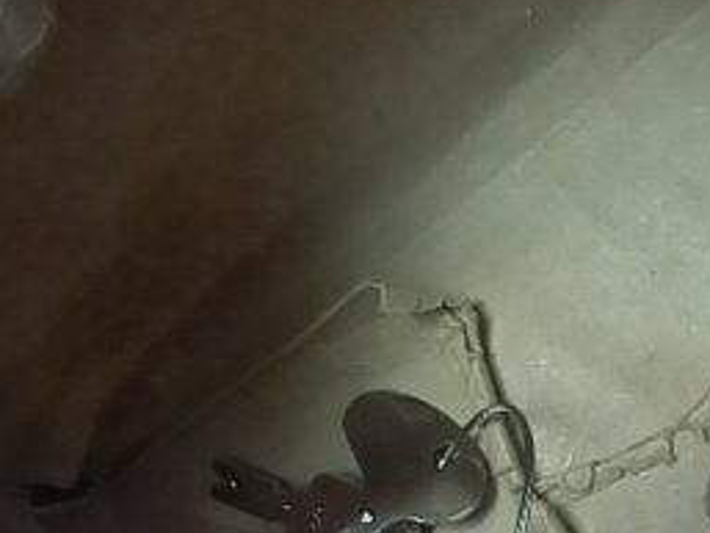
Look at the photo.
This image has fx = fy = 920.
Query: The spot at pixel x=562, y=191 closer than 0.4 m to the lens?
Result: Yes.
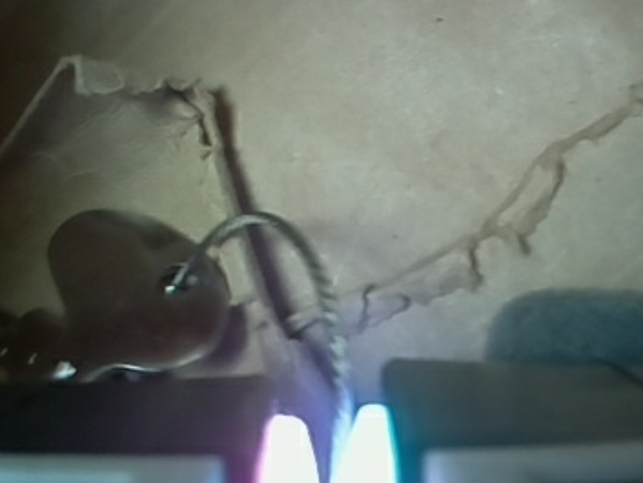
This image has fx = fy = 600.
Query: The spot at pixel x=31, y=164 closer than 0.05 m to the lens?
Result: No.
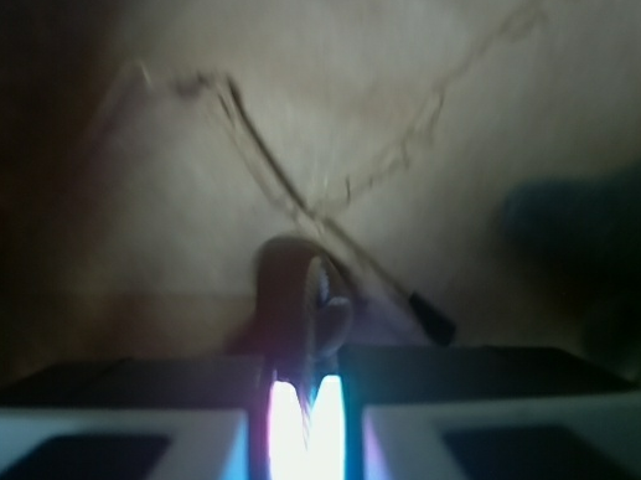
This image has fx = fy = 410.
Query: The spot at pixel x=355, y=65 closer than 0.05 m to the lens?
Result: No.
